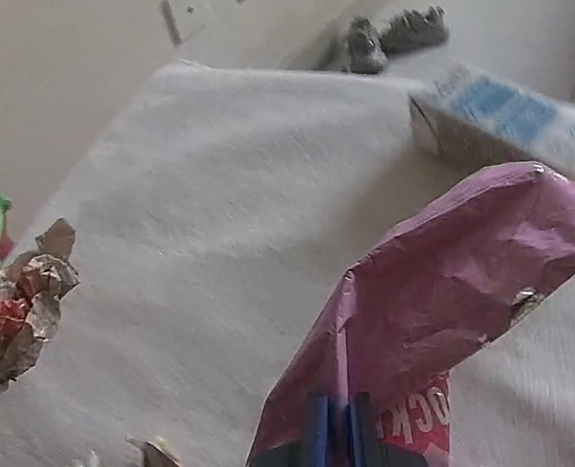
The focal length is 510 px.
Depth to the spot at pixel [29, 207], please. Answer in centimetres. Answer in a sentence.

The spot at pixel [29, 207] sits 66.3 cm from the camera.

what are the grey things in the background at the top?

a pair of shoes

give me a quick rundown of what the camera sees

A pale cloth-like surface with a large pink wrapper over the lower right and a crumpled brownish wrapper at the left edge. A box with a blue and white top sits at the upper right, and a pair of grey shoes is in the background.

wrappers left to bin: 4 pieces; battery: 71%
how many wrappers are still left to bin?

4 pieces

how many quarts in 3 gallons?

There are 12 quarts in 3 gallons.

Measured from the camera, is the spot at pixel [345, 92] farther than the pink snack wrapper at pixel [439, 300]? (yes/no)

yes

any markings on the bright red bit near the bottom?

Yes, it has white capital letters printed on it, partly cut off.

